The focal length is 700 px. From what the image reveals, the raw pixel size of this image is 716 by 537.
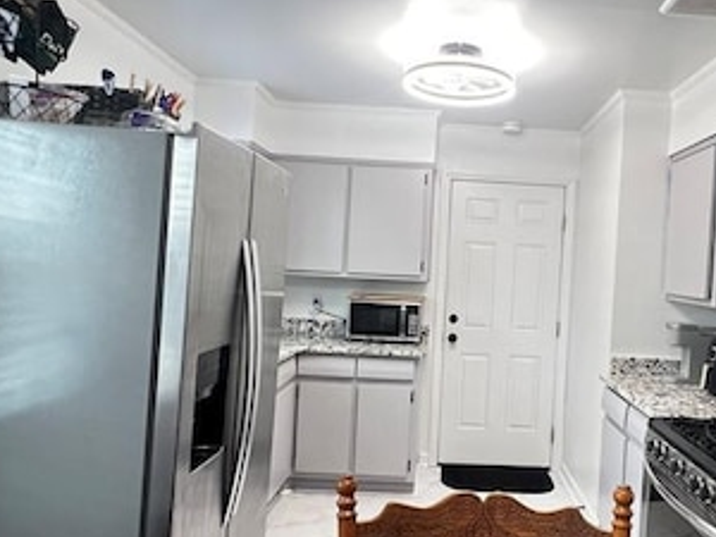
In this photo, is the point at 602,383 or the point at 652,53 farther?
the point at 602,383

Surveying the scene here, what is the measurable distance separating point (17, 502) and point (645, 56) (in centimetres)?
286

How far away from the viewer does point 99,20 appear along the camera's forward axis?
3187 mm

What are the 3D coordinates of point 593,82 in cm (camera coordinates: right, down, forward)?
(123, -96, 350)

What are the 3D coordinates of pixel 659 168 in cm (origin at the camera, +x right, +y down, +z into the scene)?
(165, -55, 361)

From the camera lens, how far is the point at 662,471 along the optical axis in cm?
221

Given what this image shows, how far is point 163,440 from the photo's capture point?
1.80 m

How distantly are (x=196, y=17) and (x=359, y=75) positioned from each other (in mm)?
959

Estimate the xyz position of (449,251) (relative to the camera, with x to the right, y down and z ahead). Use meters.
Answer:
(0.68, -0.12, 4.94)

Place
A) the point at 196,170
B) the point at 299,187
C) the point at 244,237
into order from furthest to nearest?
1. the point at 299,187
2. the point at 244,237
3. the point at 196,170

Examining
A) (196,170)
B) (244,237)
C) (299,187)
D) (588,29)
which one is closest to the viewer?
(196,170)

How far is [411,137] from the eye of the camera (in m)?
4.60

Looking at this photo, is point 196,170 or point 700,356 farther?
point 700,356

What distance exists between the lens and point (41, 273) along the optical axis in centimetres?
185

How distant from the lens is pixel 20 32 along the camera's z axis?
2.08 meters

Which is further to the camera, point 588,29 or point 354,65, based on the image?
point 354,65

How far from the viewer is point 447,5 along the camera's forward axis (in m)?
2.67

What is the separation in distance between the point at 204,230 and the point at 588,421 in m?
2.93

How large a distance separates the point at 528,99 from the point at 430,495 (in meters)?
2.49

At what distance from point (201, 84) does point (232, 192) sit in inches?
94.8

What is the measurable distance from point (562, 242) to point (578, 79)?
64.0 inches

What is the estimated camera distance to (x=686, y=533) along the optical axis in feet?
6.55

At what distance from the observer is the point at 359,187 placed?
460 cm
